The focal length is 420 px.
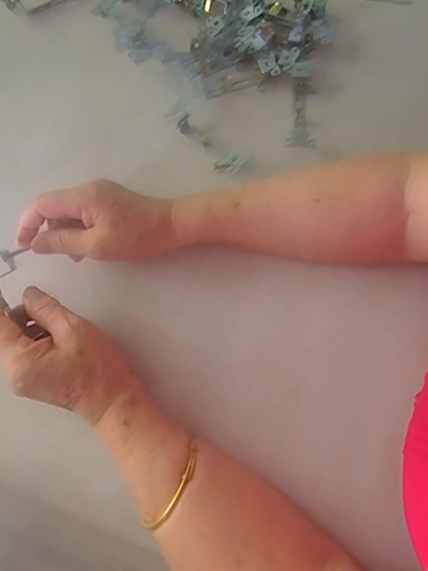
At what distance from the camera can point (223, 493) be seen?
362 mm

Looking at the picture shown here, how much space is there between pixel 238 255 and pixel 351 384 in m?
0.16

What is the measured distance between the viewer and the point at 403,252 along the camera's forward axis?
387mm

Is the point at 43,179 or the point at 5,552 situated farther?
the point at 43,179

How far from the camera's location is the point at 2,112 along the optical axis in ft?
1.60

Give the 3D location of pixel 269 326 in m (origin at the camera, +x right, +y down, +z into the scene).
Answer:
(0.054, 0.037, 0.414)

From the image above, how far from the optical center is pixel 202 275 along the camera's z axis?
1.389 feet

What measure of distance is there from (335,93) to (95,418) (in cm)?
41.0

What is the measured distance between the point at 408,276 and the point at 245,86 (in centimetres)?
27.3

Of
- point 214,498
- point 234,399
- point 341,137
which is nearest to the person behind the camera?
point 214,498

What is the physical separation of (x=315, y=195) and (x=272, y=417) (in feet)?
0.67

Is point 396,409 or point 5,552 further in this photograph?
point 396,409

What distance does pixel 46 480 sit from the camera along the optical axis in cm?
42.6

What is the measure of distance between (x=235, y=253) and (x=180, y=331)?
0.09m

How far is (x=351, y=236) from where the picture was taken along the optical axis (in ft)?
1.25

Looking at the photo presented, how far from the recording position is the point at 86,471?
1.435 ft

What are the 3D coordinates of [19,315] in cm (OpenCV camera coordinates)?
(-17.4, 2.3, 40.4)

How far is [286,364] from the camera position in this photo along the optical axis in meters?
0.41

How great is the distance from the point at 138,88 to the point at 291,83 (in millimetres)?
171

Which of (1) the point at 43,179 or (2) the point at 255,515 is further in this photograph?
(1) the point at 43,179

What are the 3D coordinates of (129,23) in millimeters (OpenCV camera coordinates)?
(-100, -311, 473)

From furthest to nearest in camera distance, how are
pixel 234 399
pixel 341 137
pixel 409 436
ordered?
1. pixel 341 137
2. pixel 234 399
3. pixel 409 436

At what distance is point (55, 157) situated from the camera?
48.2 centimetres
